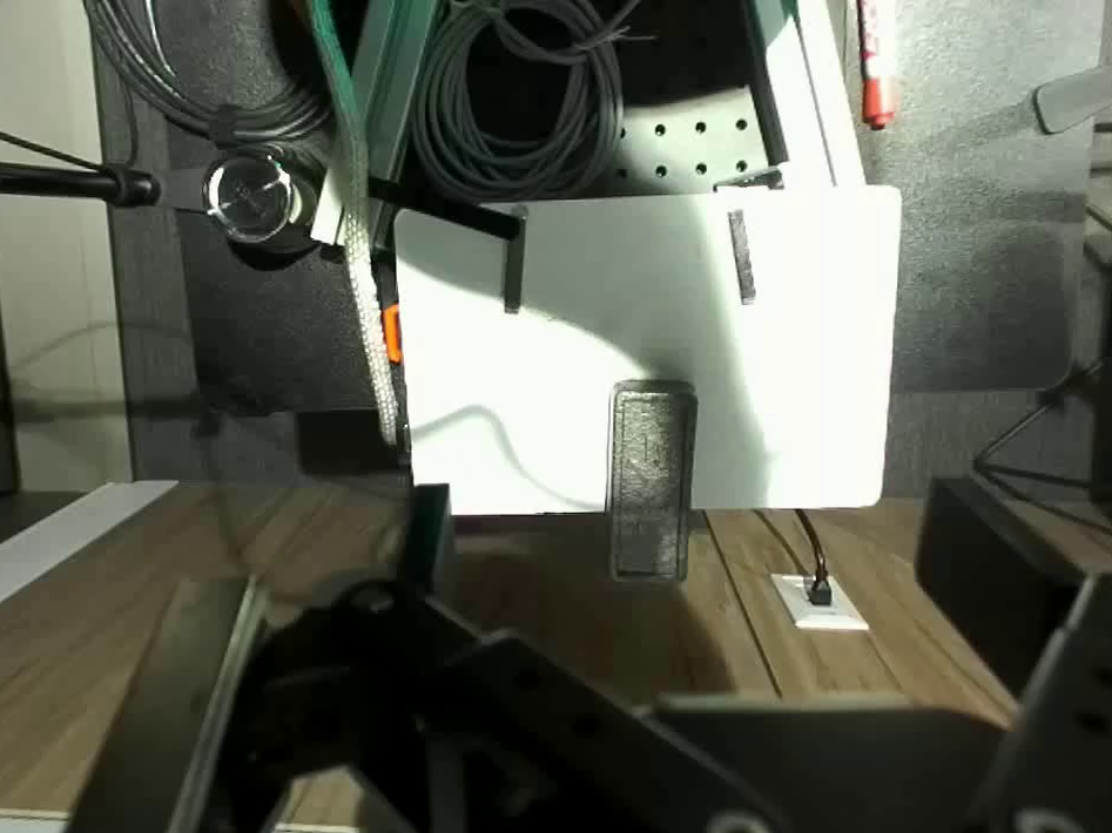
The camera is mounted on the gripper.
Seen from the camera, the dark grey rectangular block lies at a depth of 56 centimetres.
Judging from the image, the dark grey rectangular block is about 13 centimetres long.
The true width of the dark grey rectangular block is 5 centimetres.
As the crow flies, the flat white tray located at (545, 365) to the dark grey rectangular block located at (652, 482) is 10 centimetres.
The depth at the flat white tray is 55 centimetres.
